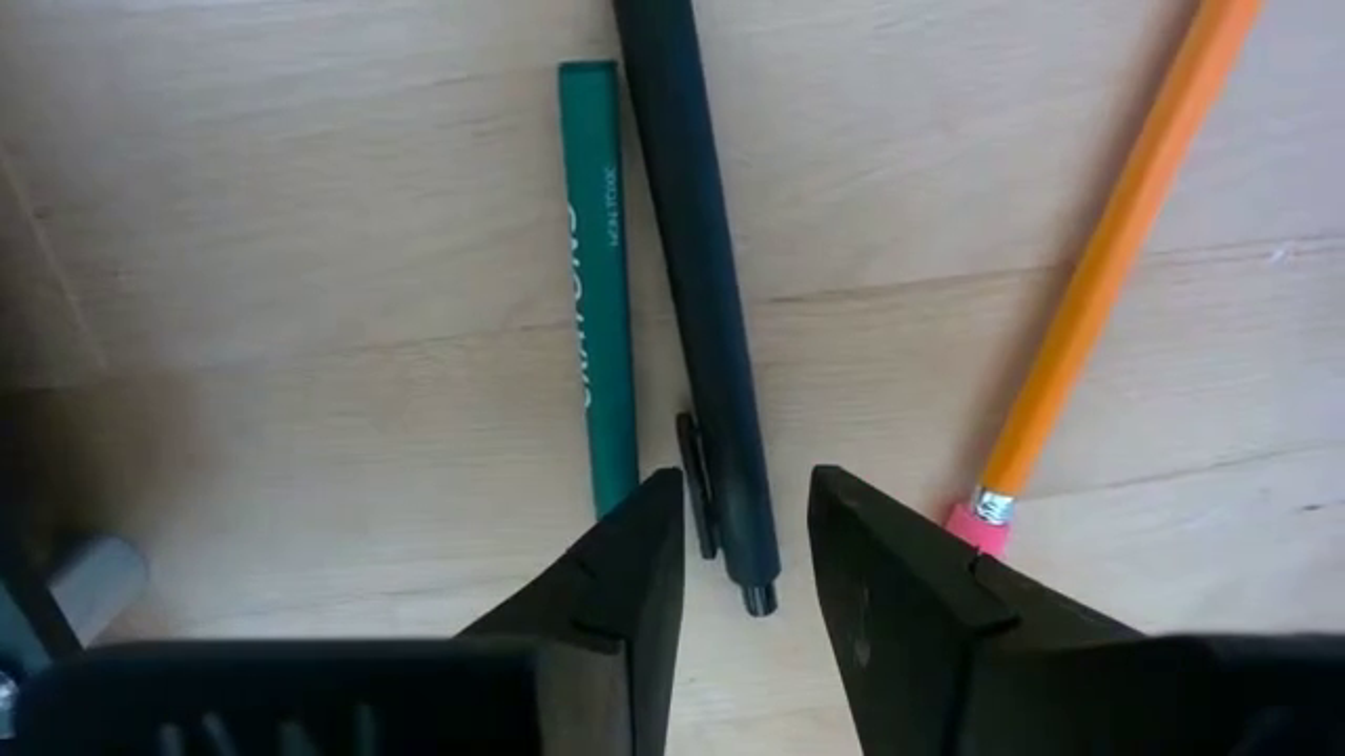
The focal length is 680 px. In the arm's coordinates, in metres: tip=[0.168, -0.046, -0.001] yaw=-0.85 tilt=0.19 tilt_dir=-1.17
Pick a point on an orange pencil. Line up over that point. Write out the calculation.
Orange pencil: at (1020, 444)
Where the gripper would land: (732, 486)
Error right in the picture: about 0.052 m
Error up in the picture: about 0.003 m
Picture right, in the arm's axes = (cos(yaw), sin(yaw)) = (cos(-0.85), sin(-0.85)) = (0.660, -0.751)
Picture up, in the arm's axes = (-sin(yaw), cos(yaw)) = (0.751, 0.660)
Move = error right * picture right + error up * picture up = 0.052 * (0.660, -0.751) + 0.003 * (0.751, 0.660) = (0.037, -0.037) m
Target = tip + move = (0.168, -0.046) + (0.037, -0.037) = (0.205, -0.083) m
Length of the move = sqrt(0.037^2 + (-0.037)^2) = 0.052 m
Already lined up (within 0.02 m)? 0.052 >= 0.02, so no
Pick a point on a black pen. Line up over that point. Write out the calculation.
Black pen: at (702, 307)
Where the gripper would land: (732, 486)
Error right in the picture: about -0.006 m
Error up in the picture: about 0.032 m
Picture right, in the arm's axes = (cos(yaw), sin(yaw)) = (cos(-0.85), sin(-0.85)) = (0.660, -0.751)
Picture up, in the arm's axes = (-sin(yaw), cos(yaw)) = (0.751, 0.660)
Move = error right * picture right + error up * picture up = -0.006 * (0.660, -0.751) + 0.032 * (0.751, 0.660) = (0.020, 0.026) m
Target = tip + move = (0.168, -0.046) + (0.020, 0.026) = (0.188, -0.020) m
Length of the move = sqrt(0.020^2 + 0.026^2) = 0.033 m
Already lined up (within 0.02 m)? 0.033 >= 0.02, so no
